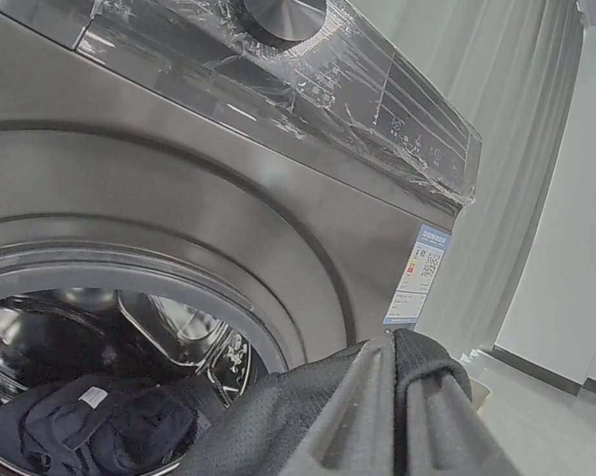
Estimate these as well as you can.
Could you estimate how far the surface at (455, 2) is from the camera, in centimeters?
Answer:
Estimated at 90.5 centimeters.
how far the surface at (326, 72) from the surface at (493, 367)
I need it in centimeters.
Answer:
It's about 241.9 centimeters.
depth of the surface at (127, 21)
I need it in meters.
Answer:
The camera is 0.139 meters from the surface at (127, 21).
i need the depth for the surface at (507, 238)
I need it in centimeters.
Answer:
Its depth is about 176.3 centimeters.
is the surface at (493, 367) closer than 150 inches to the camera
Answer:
Yes
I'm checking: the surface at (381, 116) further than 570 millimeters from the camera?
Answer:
No
